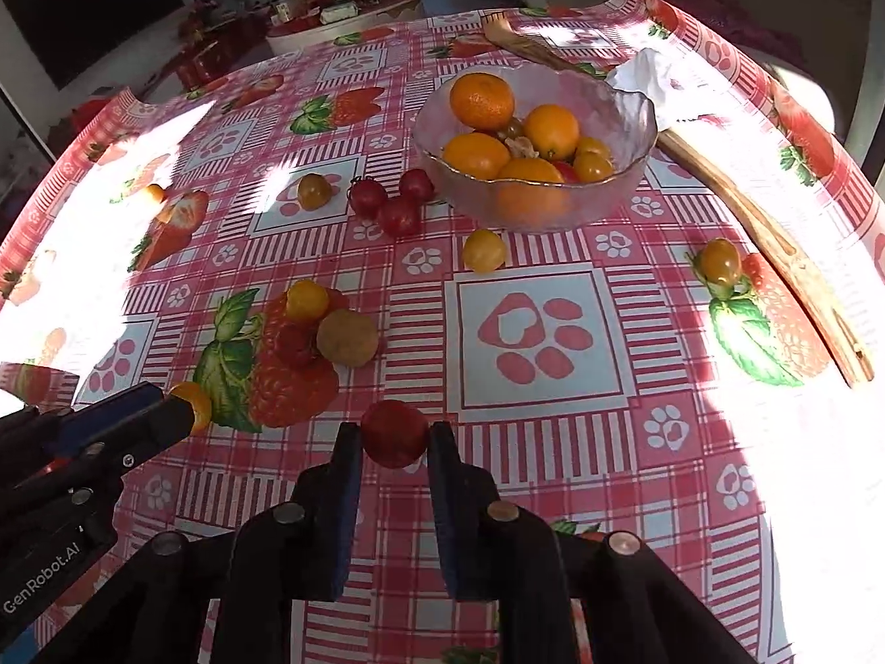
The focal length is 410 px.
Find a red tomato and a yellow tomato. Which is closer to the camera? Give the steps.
Red tomato: at (394, 433), depth ≈ 11.3 cm
Yellow tomato: at (483, 249), depth ≈ 17.3 cm
Depths: 11.3 < 17.3
Closer: red tomato
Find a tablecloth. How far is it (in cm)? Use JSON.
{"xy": [535, 338], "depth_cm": 16.1}
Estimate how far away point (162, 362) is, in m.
0.21
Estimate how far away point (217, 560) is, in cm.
6.1
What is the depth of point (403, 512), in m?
0.14
